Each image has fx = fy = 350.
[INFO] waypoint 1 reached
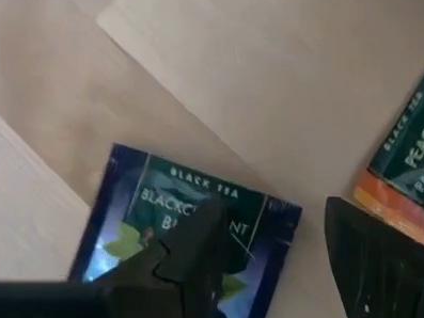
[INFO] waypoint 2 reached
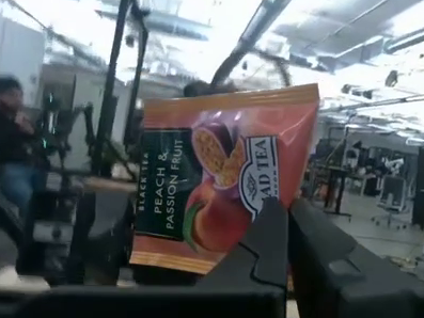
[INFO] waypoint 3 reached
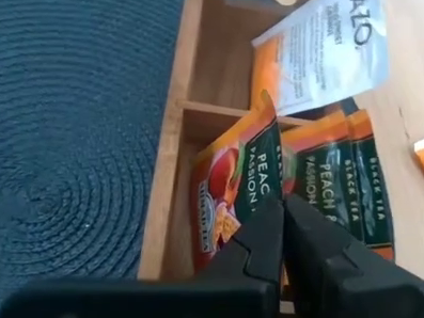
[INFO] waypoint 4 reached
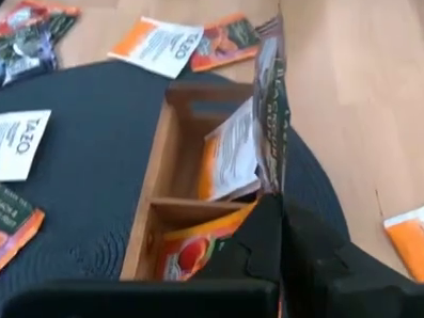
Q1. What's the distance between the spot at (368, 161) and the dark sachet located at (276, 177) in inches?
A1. Roughly 7.6in

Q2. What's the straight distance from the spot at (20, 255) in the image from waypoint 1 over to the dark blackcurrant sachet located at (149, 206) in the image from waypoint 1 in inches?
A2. Roughly 1.9in

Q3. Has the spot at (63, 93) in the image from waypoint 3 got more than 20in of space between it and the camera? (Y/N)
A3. N

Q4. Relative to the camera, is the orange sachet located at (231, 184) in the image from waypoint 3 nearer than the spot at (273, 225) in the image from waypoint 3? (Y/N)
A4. N

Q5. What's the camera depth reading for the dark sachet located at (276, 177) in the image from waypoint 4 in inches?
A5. Roughly 4.2in

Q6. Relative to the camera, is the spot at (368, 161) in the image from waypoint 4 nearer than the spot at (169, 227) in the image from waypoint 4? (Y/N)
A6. N

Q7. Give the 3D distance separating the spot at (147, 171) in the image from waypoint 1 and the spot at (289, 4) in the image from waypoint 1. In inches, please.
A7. Roughly 3.1in

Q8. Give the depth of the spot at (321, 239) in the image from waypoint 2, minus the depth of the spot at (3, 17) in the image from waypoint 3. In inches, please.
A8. -5.5in

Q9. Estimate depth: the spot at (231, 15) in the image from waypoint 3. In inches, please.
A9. Roughly 7.7in

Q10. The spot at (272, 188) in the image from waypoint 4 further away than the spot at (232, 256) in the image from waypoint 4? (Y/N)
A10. Y

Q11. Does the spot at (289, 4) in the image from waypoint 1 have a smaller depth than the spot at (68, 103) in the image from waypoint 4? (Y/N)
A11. Y

